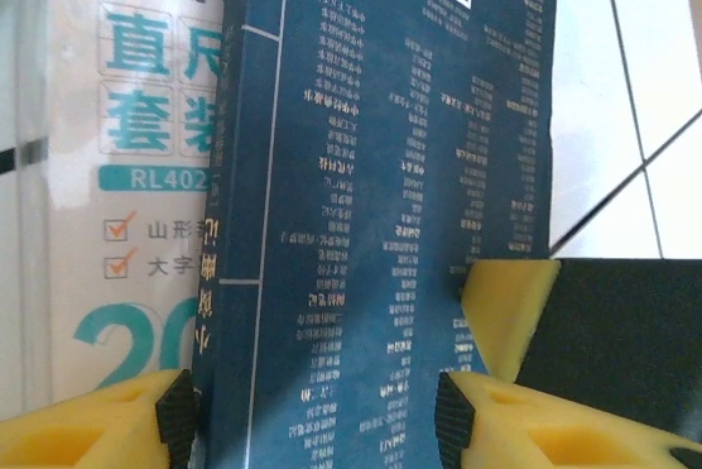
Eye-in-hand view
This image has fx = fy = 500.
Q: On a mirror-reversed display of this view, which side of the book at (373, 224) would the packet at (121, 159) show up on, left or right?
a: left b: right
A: b: right
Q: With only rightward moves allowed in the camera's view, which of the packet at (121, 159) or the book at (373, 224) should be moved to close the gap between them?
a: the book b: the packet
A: b: the packet
